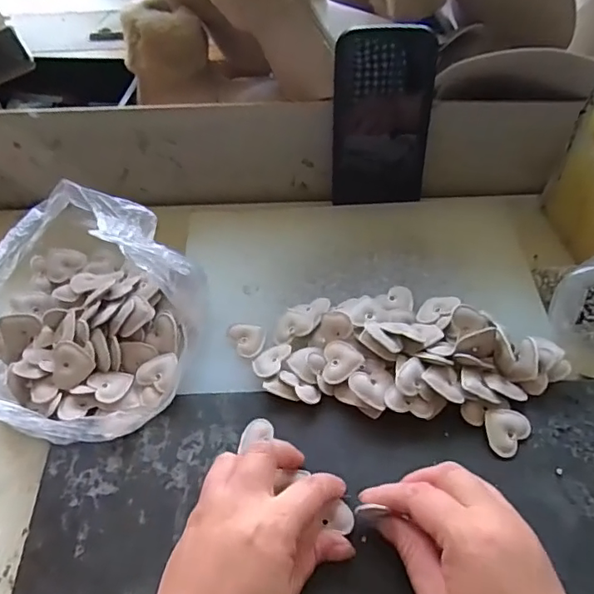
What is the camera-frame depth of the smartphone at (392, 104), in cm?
49.0
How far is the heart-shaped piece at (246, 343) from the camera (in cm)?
43.4
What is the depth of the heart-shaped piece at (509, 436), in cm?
37.6
